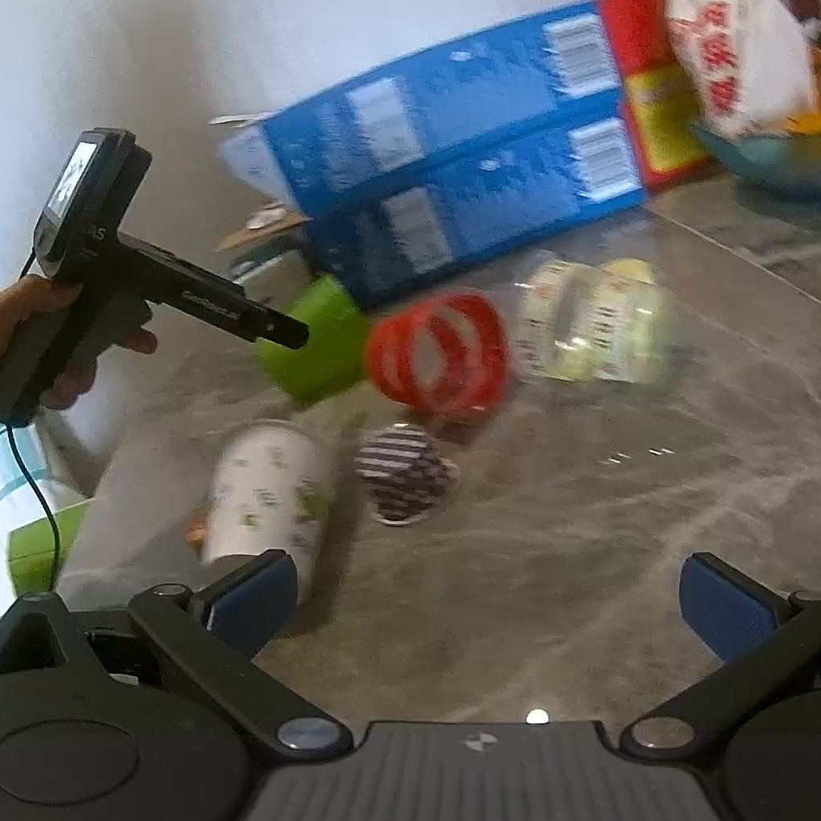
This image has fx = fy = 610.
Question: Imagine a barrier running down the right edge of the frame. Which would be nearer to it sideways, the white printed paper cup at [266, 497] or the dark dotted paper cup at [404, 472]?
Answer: the dark dotted paper cup

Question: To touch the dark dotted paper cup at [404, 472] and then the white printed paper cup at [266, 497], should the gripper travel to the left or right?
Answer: left

